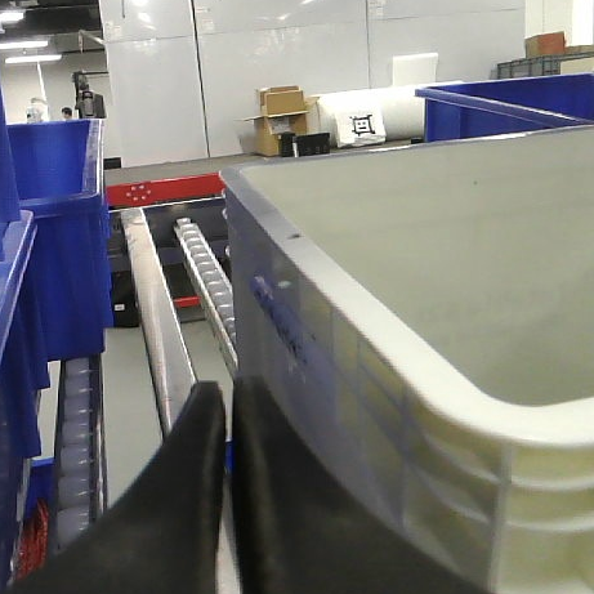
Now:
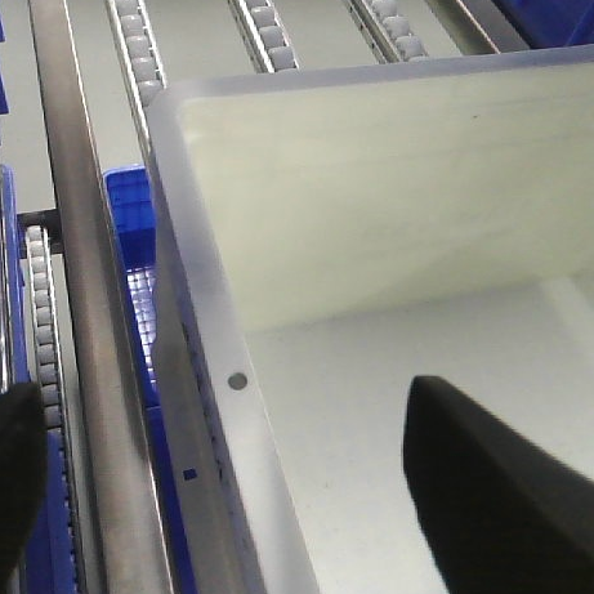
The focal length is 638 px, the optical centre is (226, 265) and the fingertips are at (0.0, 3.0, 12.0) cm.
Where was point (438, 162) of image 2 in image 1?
[458, 227]
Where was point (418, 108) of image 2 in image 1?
[423, 174]
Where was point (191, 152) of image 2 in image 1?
[255, 187]
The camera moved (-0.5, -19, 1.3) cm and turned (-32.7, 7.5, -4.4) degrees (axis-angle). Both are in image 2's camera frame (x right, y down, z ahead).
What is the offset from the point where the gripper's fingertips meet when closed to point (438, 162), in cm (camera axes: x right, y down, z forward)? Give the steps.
In image 1: (458, 227)
Lens distortion: small
Corrected for the turn = (458, 227) rotated by (32.7, -7.5, 4.4) degrees = (423, -168)
Disparity in y = -168 - 162 = -330 px
Pixels from centre = -168 - 265 = -433 px
Depth = (focal length × move down - pixels from centre × move ahead) / disparity = (638 × (-19) - (-433) × 1.3) / (-330) = (-12122 - (-562.9)) / (-330) = -11559.1 / (-330) = 35.0 cm
Right of the camera = (x - centre x) × depth / focal length = (438 - 226) × 35.0 / 638 = 11.6 cm
Down from the camera = (y - centre y) × depth / focal length = (162 - 265) × 35.0 / 638 = -5.7 cm
From the fingertips = (right, down, depth) - fingertips = (11.6, -5.7, 35.0) - (0.0, 3.0, 12.0) = (11.6, -8.7, 23.0) cm
Would closing now pinch that exact spot? no
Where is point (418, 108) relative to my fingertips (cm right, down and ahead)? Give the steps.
In image 1: (423, 174)
Lens distortion: small
Corrected for the turn = (423, 174) rotated by (32.7, -7.5, 4.4) degrees = (400, -253)
Disparity in y = -253 - 108 = -361 px
Pixels from centre = -253 - 265 = -518 px
Depth = (focal length × move down - pixels from centre × move ahead) / disparity = (638 × (-19) - (-518) × 1.3) / (-361) = (-12122 - (-673.4)) / (-361) = -11448.6 / (-361) = 31.7 cm
Right of the camera = (x - centre x) × depth / focal length = (418 - 226) × 31.7 / 638 = 9.5 cm
Down from the camera = (y - centre y) × depth / focal length = (108 - 265) × 31.7 / 638 = -7.8 cm
From the fingertips = (right, down, depth) - fingertips = (9.5, -7.8, 31.7) - (0.0, 3.0, 12.0) = (9.5, -10.8, 19.7) cm
Would closing now pinch that exact spot? no
